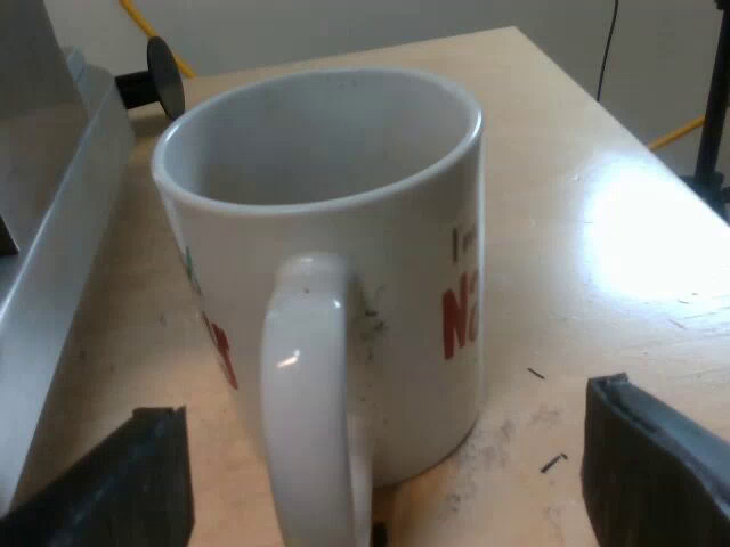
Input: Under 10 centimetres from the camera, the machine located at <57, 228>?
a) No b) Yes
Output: a
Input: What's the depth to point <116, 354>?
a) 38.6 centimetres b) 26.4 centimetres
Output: b
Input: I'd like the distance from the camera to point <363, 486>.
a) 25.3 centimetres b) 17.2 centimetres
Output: b
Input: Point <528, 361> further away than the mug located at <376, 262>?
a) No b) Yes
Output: b
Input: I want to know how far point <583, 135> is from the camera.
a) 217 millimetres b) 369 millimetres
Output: b
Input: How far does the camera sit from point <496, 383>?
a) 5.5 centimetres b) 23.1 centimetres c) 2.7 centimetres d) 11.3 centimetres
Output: b
